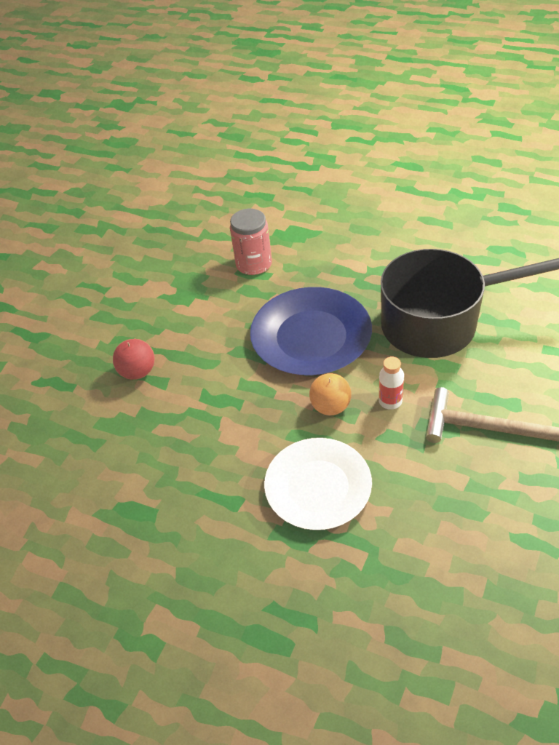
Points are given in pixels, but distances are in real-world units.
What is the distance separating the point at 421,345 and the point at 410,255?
7.79 inches

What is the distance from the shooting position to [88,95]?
90.30 inches

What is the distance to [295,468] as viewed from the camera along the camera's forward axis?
134.6 cm

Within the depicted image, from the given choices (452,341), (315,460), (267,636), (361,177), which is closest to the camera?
(267,636)

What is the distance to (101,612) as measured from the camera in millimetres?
1205

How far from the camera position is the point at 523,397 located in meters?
1.414

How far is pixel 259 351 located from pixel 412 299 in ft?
1.156

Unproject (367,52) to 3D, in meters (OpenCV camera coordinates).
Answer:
(0.273, -0.988, 2.325)

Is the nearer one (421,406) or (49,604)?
(49,604)

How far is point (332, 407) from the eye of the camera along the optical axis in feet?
4.523

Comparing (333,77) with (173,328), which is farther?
(333,77)

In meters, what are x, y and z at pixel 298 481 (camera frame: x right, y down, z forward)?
(0.033, 0.193, 1.329)

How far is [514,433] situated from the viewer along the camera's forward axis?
4.434 feet

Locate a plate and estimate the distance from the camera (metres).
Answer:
(311, 330), 1.567 metres

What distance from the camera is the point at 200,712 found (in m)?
1.092

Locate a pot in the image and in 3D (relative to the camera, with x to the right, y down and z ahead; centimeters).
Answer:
[438,296], at (33.8, -16.2, 160.1)

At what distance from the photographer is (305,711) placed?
108.1 cm

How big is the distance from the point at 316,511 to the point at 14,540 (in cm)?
52.5

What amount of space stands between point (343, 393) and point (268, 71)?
4.383ft
